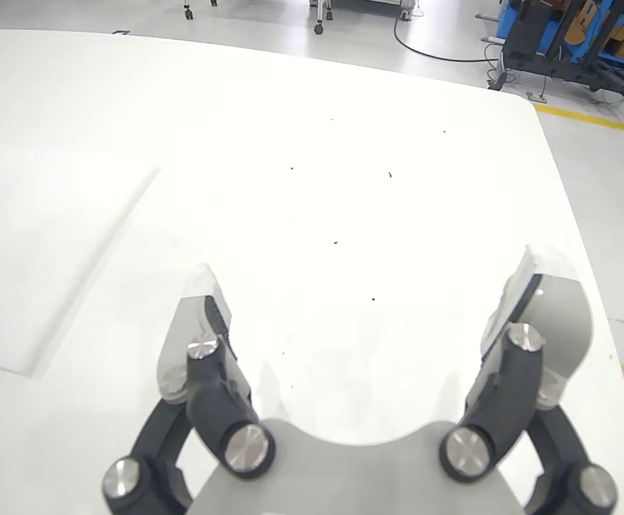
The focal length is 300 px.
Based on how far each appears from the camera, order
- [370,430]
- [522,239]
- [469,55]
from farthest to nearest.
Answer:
[469,55] → [522,239] → [370,430]

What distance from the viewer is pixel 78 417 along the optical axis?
7.08 inches

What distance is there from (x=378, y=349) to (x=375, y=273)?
0.188 feet

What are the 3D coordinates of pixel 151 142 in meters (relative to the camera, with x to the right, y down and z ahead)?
(-0.170, -0.123, 0.324)

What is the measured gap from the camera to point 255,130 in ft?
1.087

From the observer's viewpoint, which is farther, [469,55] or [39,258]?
[469,55]

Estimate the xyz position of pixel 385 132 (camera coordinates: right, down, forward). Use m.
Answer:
(0.084, -0.143, 0.323)

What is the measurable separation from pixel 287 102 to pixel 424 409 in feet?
1.175

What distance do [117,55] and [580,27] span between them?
290.4 centimetres

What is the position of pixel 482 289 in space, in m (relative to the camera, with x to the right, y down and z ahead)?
(0.129, 0.024, 0.211)

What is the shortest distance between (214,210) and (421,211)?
18.1 centimetres

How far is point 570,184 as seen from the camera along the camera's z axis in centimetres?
121.9

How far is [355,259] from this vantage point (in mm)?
231

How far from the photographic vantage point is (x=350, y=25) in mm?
2361

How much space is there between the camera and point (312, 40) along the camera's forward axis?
7.056 ft

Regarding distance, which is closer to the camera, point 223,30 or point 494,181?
point 494,181

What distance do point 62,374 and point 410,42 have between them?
2.806m

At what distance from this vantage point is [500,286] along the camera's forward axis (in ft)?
0.691

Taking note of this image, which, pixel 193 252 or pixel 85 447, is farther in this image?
pixel 193 252

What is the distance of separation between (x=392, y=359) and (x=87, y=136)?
39.2 cm

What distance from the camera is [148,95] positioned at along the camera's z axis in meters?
0.383

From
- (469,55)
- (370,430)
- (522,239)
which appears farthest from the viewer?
(469,55)

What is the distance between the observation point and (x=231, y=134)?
1.077ft
